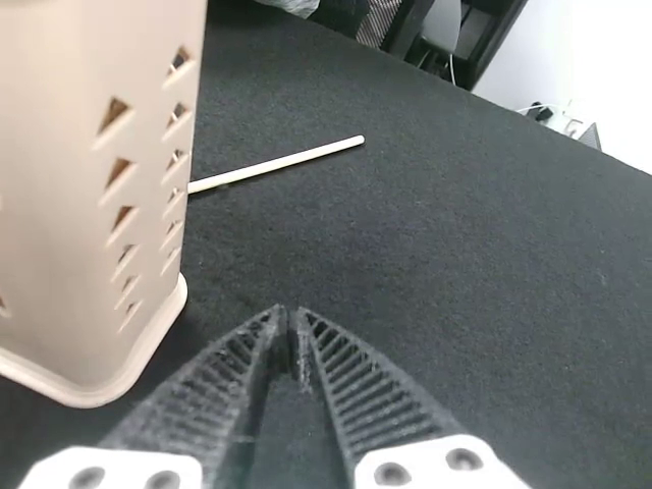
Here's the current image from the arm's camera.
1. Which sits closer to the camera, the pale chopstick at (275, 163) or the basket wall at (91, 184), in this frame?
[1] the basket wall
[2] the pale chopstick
1
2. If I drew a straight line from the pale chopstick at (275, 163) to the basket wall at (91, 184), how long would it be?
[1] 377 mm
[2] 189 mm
2
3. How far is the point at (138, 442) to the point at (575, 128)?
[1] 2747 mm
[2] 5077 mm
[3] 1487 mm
3
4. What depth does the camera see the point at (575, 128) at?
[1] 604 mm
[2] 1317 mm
2
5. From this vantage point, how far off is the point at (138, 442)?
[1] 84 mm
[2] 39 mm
1
